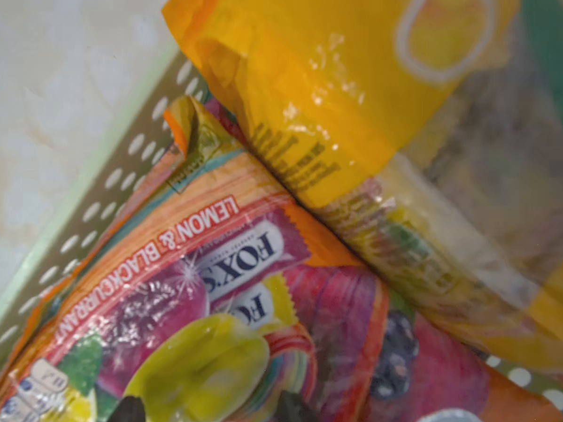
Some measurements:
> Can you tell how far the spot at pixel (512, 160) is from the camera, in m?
0.086 m
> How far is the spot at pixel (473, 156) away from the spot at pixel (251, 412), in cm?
8.5 cm
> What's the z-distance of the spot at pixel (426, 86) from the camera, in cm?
8.0 cm
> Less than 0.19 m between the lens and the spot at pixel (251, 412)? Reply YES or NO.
YES
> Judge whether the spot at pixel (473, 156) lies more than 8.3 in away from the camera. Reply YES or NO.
NO
